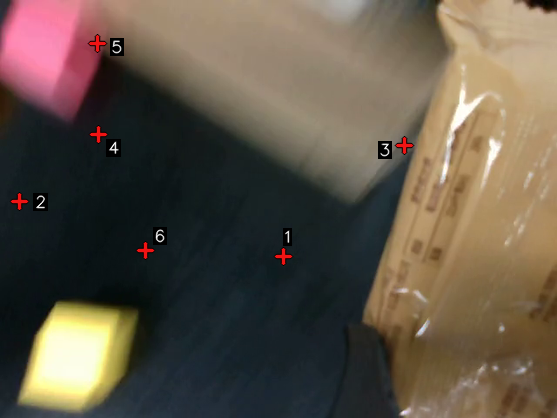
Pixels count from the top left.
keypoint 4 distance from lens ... 11.8in
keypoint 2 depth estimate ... 11.8in
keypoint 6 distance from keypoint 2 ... 3.0in
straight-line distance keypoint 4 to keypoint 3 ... 6.9in
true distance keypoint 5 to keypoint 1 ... 6.4in
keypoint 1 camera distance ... 11.7in
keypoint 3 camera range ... 12.0in
